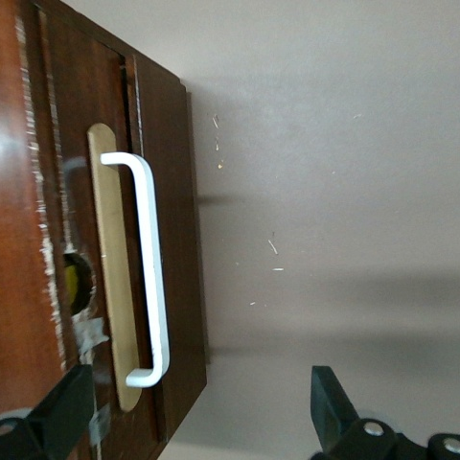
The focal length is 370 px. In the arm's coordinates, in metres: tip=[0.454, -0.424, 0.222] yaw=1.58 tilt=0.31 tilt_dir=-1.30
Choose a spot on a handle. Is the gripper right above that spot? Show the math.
Handle: pixel (150, 279)
Spot straight below the gripper: (281, 257)
Error right in the picture ≈ -0.063 m
Error up in the picture ≈ 0.020 m (as if seen from straight overhead; perspective puts the point's pixel below the landing spot)
Picture right, in the arm's axes = (cos(yaw), sin(yaw)) = (cos(1.58), sin(1.58)) = (-0.009, 1.000)
Picture up, in the arm's axes = (-sin(yaw), cos(yaw)) = (-1.000, -0.009)
Move = error right × picture right + error up × picture up = -0.063 × (-0.009, 1.000) + 0.020 × (-1.000, -0.009) = (-0.019, -0.063) m
New position = tip + move = (0.454, -0.424) + (-0.019, -0.063) = (0.435, -0.487) m
Distance to move = √((-0.019)² + (-0.063)²) = 0.066 m
Lined up (within 0.02 m)? 0.066 ≥ 0.02, so no
